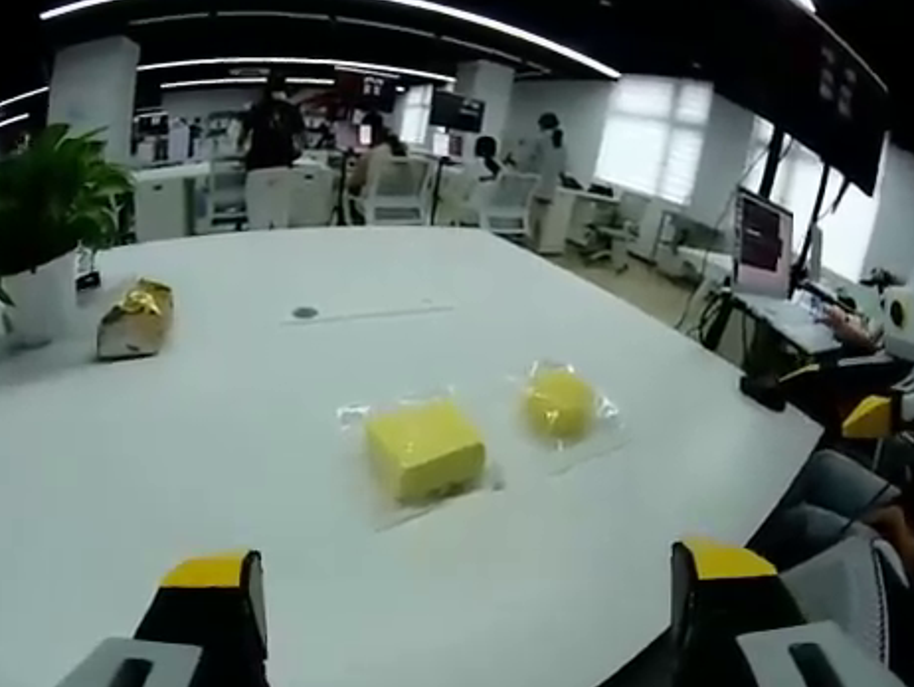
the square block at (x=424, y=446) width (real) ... 10 cm
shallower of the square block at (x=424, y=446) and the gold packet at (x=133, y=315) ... The square block
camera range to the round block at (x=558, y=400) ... 44 cm
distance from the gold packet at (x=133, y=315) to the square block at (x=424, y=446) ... 42 cm
